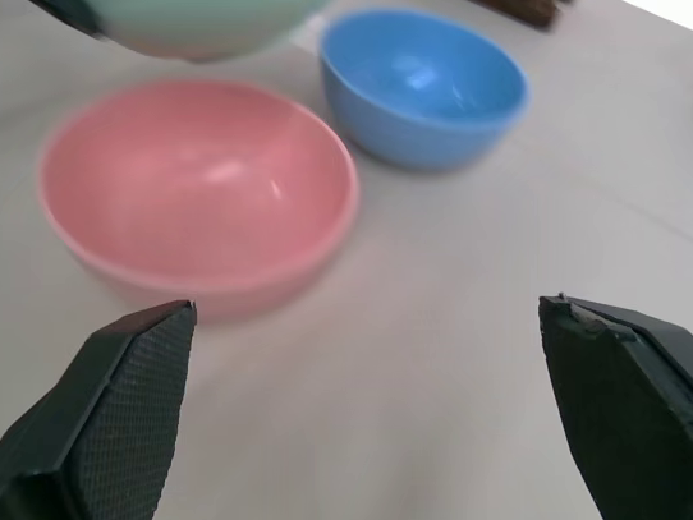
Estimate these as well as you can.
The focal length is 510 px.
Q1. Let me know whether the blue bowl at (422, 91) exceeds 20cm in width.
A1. no

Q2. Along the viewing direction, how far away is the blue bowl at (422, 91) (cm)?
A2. 35.9cm.

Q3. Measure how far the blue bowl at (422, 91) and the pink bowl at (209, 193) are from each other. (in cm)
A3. The distance is about 17.8cm.

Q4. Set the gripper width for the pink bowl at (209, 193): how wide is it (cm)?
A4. About 13.0cm across.

